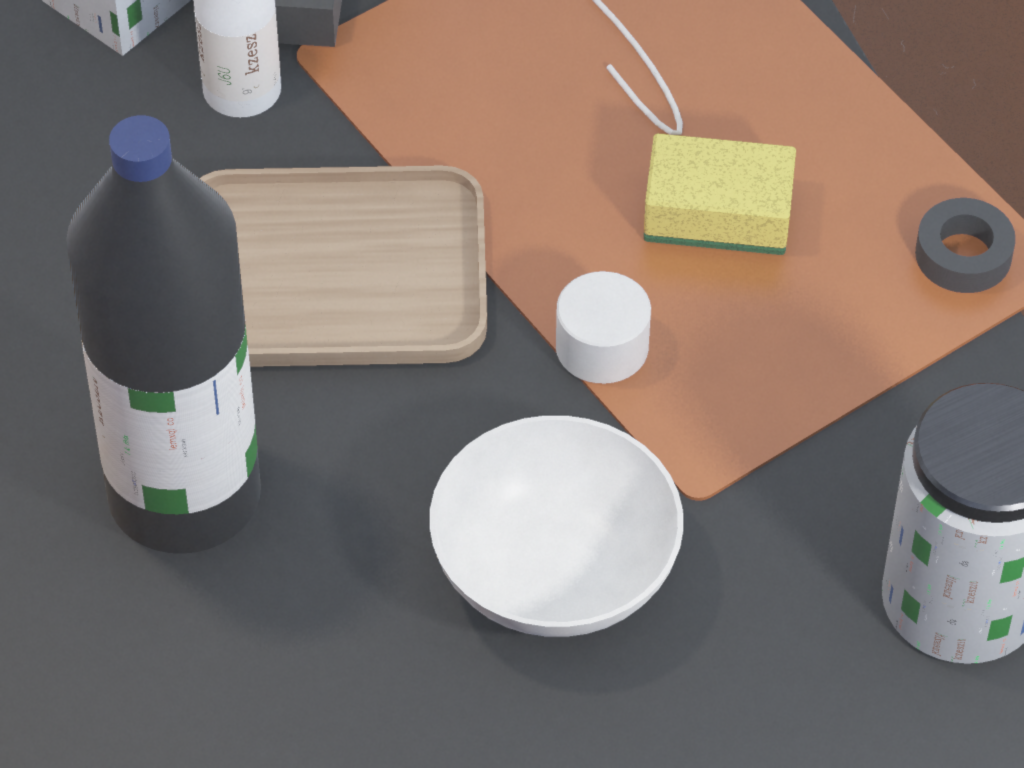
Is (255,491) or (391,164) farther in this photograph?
(391,164)

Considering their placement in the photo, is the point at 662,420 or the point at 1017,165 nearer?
the point at 662,420

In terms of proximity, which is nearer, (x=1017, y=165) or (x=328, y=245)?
(x=328, y=245)

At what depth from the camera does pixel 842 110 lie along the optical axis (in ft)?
7.00

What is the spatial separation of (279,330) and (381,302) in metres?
0.06

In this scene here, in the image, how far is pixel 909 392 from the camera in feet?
6.59

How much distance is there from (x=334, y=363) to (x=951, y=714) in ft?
1.37

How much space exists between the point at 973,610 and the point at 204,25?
59.4 cm

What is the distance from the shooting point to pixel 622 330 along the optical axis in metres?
1.98

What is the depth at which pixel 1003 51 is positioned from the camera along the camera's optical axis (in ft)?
10.87

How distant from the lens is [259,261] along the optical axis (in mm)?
2056

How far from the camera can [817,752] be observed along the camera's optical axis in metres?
1.87

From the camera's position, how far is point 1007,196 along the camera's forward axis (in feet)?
10.52

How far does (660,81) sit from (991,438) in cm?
43.2

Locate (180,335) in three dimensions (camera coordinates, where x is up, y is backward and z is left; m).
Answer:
(0.025, -1.779, 0.172)

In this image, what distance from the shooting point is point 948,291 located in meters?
2.05

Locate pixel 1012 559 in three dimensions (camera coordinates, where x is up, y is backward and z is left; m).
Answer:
(-0.093, -1.812, -0.264)
